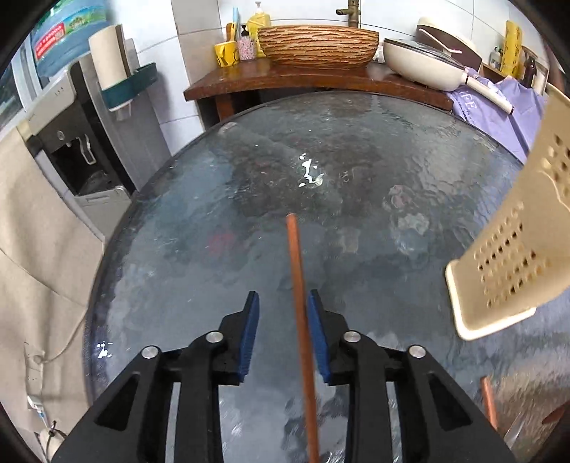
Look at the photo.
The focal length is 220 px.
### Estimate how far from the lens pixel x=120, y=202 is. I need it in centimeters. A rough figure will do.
53

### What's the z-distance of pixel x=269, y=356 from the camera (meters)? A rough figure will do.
0.12

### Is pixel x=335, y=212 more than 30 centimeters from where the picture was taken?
no

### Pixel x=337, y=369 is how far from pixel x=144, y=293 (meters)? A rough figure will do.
0.15

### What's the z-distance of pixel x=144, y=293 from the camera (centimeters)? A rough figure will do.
14

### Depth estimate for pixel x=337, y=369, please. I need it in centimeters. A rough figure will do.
6

